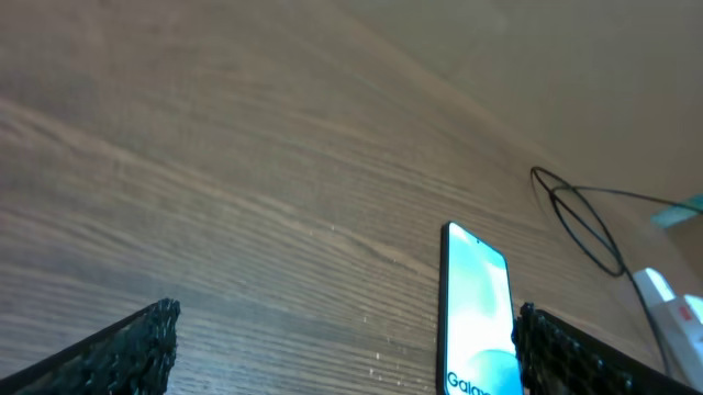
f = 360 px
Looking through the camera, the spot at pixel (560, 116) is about 639 millimeters away.
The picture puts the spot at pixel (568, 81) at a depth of 587 millimeters.
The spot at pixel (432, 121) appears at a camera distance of 452 millimeters.
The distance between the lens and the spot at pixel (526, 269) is 376 millimeters.
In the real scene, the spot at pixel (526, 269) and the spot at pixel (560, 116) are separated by 394 millimeters, point to point.
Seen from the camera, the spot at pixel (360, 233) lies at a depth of 266 millimeters.
